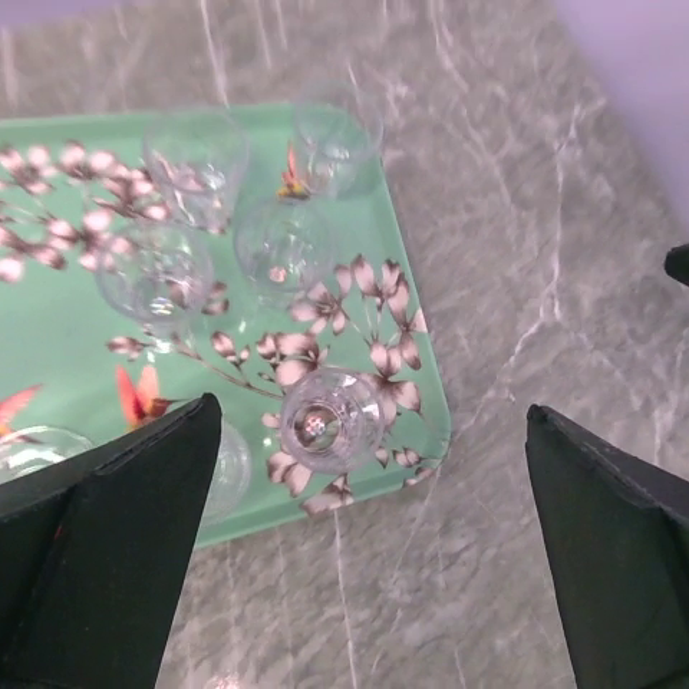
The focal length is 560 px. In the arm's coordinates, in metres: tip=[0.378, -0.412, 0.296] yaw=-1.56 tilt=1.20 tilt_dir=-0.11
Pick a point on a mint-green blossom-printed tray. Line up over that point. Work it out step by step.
Mint-green blossom-printed tray: at (33, 348)
Spot straight below the gripper: (272, 479)
Gap right in the image ≈ -0.160 m
Gap up in the image ≈ 0.078 m
Image right, in the arm's axes = (cos(yaw), sin(yaw)) = (cos(-1.56), sin(-1.56)) = (0.011, -1.000)
Image up, in the arm's axes = (-sin(yaw), cos(yaw)) = (1.000, 0.011)
Move = gap right × image right + gap up × image up = -0.160 × (0.011, -1.000) + 0.078 × (1.000, 0.011) = (0.076, 0.161) m
Target = tip + move = (0.378, -0.412) + (0.076, 0.161) = (0.454, -0.251) m
Distance to move = √(0.076² + 0.161²) = 0.178 m
Lined up before moving (within 0.02 m)? 0.178 ≥ 0.02, so no
